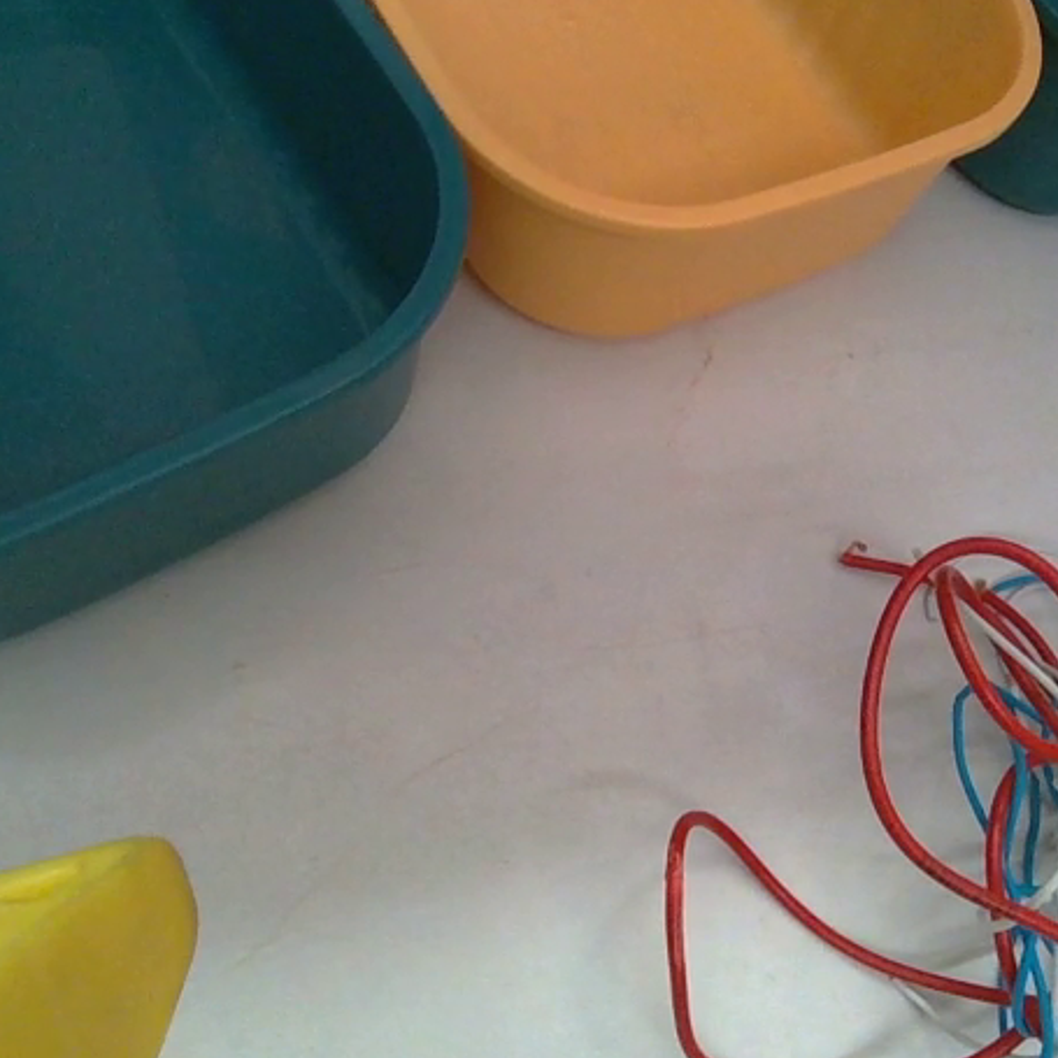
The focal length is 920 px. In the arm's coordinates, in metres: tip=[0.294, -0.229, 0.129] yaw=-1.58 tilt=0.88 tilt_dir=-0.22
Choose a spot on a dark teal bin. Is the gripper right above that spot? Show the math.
Dark teal bin: pixel (177, 201)
Spot straight below the gripper: (519, 909)
Gap right in the image ≈ -0.096 m
Gap up in the image ≈ 0.168 m
Image right, in the arm's axes = (cos(yaw), sin(yaw)) = (cos(-1.58), sin(-1.58)) = (-0.009, -1.000)
Image up, in the arm's axes = (-sin(yaw), cos(yaw)) = (1.000, -0.009)
Move = gap right × image right + gap up × image up = -0.096 × (-0.009, -1.000) + 0.168 × (1.000, -0.009) = (0.169, 0.094) m
Goal = tip + move = (0.294, -0.229) + (0.169, 0.094) = (0.463, -0.135) m
Length of the move = √(0.169² + 0.094²) = 0.193 m
Lined up (within 0.02 m)? 0.193 ≥ 0.02, so no
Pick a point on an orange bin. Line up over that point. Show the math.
Orange bin: pixel (684, 147)
Spot straight below the gripper: (519, 909)
Gap right in the image ≈ 0.040 m
Gap up in the image ≈ 0.212 m
Image right, in the arm's axes = (cos(yaw), sin(yaw)) = (cos(-1.58), sin(-1.58)) = (-0.009, -1.000)
Image up, in the arm's axes = (-sin(yaw), cos(yaw)) = (1.000, -0.009)
Move = gap right × image right + gap up × image up = 0.040 × (-0.009, -1.000) + 0.212 × (1.000, -0.009) = (0.212, -0.042) m
Goal = tip + move = (0.294, -0.229) + (0.212, -0.042) = (0.506, -0.271) m
Length of the move = √(0.212² + (-0.042)²) = 0.216 m
Lined up already (within 0.02 m)? 0.216 ≥ 0.02, so no
